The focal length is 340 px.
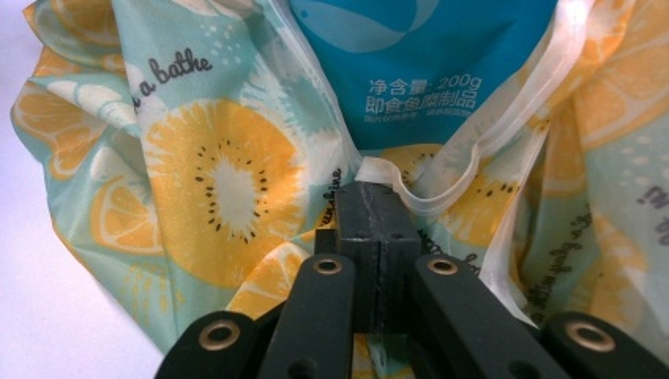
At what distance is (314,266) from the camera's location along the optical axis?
0.071 m

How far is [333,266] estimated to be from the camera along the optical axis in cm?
7.2

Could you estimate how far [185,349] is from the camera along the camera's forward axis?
0.053 metres

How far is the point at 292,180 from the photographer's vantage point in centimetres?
11.2

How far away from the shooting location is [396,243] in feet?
0.253

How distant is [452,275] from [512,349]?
18 mm

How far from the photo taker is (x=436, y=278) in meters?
0.066

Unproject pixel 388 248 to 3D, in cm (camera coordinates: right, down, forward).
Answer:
(1.2, 1.3, 7.7)

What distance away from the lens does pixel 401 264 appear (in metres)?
0.078

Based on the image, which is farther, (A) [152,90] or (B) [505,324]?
(A) [152,90]

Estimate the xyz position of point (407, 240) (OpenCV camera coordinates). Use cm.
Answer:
(1.7, 1.2, 7.8)

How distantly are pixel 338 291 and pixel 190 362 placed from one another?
26mm

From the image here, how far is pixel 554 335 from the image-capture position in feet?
0.176
